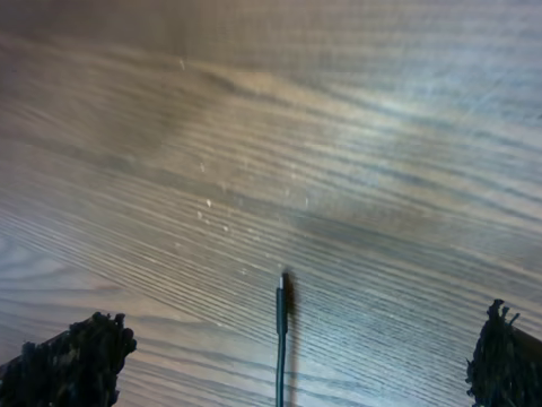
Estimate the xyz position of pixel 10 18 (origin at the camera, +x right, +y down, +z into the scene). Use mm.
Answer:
(-192, -137, 287)

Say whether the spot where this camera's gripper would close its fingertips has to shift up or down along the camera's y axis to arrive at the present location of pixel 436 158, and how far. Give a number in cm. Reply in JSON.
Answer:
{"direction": "up", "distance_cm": 5.8}

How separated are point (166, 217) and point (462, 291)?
0.187 m

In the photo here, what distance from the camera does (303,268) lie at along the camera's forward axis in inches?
8.63

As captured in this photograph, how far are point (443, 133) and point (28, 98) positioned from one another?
0.963 ft

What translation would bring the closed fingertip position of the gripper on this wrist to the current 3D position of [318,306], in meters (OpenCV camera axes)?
(0.021, 0.027, 0.123)

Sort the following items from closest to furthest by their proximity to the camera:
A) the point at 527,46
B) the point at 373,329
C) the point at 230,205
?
the point at 527,46 → the point at 373,329 → the point at 230,205

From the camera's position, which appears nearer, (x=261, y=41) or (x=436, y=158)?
(x=436, y=158)

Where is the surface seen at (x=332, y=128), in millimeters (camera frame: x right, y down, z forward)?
(35, -42, 203)

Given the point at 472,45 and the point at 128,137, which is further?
the point at 128,137

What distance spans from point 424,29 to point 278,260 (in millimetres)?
150

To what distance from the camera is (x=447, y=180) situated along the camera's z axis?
0.183 m

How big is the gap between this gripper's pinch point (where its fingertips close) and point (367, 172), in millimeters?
124

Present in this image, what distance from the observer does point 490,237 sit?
0.584 ft

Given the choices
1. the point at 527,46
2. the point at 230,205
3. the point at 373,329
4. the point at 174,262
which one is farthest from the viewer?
the point at 174,262

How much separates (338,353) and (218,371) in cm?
8.6

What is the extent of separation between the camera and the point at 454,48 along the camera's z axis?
6.88 inches

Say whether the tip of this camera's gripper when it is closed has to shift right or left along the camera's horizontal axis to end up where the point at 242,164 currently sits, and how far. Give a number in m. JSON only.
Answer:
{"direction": "left", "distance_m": 0.025}

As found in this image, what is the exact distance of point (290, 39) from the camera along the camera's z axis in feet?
0.679

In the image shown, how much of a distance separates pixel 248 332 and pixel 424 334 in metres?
0.108

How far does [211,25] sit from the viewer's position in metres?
0.225

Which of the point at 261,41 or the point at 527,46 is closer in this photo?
the point at 527,46

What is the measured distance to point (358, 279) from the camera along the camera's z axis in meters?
0.207

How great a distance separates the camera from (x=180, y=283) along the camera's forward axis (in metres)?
0.254

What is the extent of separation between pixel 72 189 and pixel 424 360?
265 millimetres

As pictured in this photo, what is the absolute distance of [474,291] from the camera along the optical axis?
184mm

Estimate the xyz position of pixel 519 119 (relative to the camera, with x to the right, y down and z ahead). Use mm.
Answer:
(121, -41, 167)
